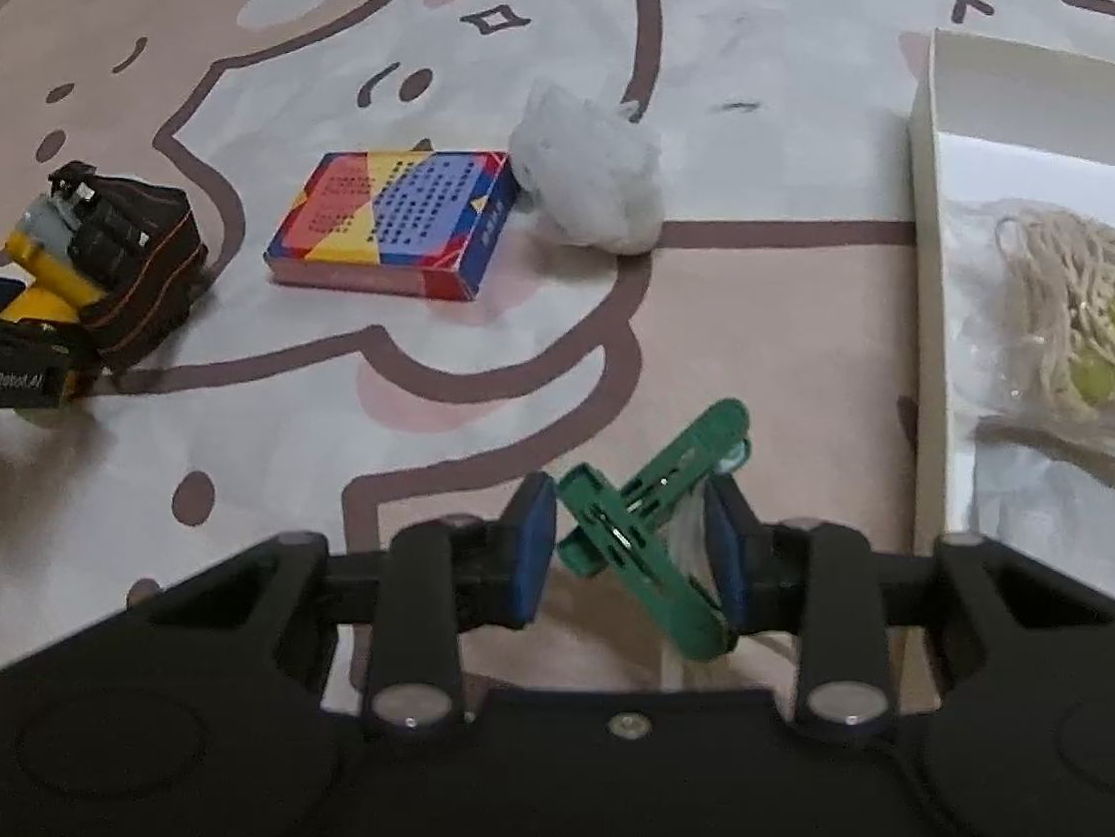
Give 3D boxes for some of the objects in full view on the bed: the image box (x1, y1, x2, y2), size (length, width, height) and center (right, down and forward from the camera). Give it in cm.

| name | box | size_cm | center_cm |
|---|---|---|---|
| crumpled white plastic bag | [508, 82, 663, 255] | [5.3, 3.8, 4.9] | [0.9, -7.7, 24.4] |

